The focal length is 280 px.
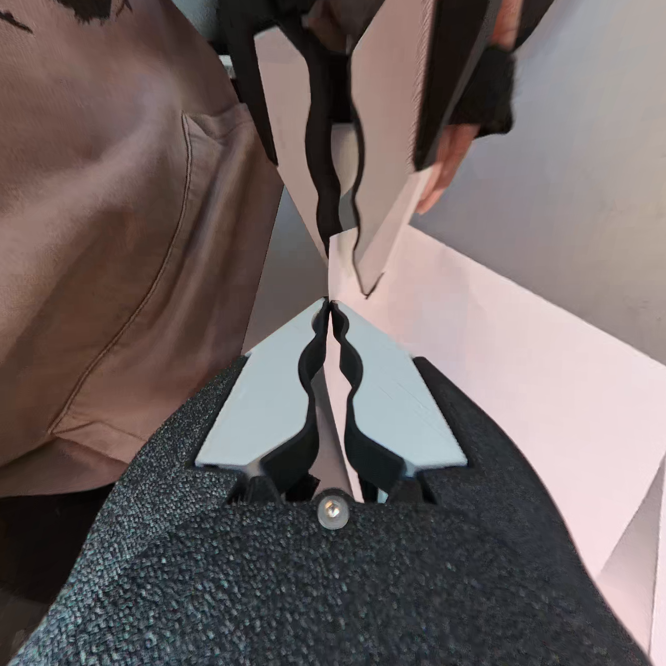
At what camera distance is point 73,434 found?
19.1 cm

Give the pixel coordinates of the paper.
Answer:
(504, 360)

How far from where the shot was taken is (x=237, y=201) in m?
0.21

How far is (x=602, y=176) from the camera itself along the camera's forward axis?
0.18 m

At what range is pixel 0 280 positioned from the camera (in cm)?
12.9

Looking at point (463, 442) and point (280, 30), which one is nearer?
point (463, 442)

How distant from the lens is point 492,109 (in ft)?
0.32

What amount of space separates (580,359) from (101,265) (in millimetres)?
295

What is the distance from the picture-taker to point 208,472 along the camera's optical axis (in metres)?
0.06

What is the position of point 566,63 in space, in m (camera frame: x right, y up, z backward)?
(0.152, 0.176, -0.182)

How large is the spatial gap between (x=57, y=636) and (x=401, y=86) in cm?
13.9

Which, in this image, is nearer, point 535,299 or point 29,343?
point 29,343

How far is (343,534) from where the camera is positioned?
0.05m

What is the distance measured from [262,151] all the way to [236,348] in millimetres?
156

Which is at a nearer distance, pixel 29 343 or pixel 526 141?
pixel 29 343

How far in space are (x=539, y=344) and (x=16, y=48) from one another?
1.021 ft

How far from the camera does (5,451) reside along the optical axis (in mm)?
172

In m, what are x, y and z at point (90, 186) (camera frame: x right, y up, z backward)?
(-0.131, 0.079, -0.151)
